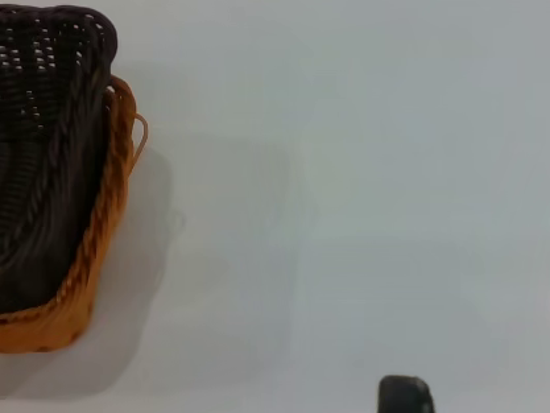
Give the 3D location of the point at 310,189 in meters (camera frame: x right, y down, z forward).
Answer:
(0.025, -0.012, 0.572)

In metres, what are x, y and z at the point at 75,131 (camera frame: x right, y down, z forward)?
(-0.114, -0.043, 0.470)

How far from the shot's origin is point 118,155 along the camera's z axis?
1.705ft

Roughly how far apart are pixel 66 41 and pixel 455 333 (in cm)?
32.4

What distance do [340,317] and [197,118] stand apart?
200mm

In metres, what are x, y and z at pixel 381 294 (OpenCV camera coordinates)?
(0.070, 0.058, 0.520)

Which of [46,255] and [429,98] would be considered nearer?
[46,255]

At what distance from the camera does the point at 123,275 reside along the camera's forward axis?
0.542 meters

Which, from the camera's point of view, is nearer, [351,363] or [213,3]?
[351,363]

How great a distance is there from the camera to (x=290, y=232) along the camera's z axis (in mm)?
552

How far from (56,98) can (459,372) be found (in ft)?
1.103

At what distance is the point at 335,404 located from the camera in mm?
481

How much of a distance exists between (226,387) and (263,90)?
24.4 centimetres

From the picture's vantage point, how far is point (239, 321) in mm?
517

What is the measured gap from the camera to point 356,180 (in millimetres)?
574

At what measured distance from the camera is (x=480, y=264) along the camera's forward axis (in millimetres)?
528

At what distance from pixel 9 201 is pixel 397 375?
0.290 meters

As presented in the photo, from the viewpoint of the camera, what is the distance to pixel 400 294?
519 millimetres

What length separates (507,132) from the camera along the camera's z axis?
58.9cm

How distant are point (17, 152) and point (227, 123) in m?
0.152
